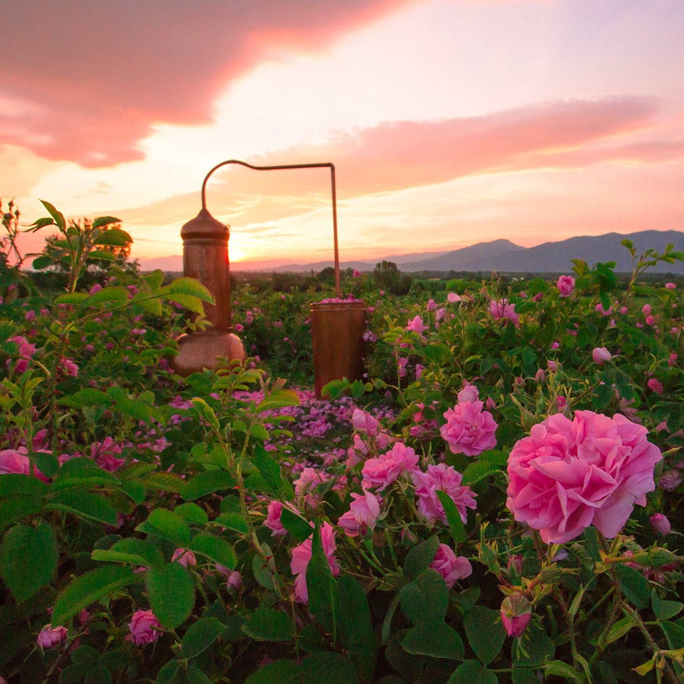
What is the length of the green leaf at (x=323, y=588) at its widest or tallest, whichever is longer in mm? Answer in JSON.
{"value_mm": 59}
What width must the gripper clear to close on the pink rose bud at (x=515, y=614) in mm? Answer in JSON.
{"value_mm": 14}
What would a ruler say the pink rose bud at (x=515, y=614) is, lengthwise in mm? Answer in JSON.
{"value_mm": 20}
